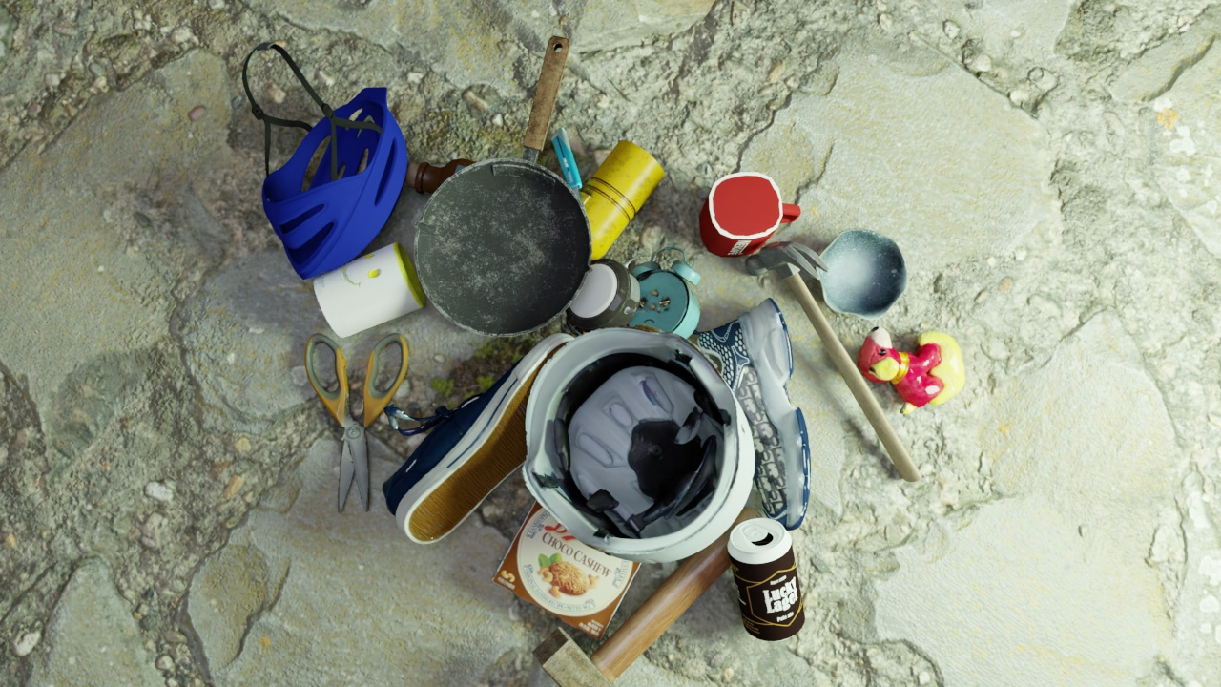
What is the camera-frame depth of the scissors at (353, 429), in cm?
105.1
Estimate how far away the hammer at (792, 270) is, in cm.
103.4
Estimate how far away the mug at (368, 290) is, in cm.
103.4
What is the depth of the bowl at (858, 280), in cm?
105.7
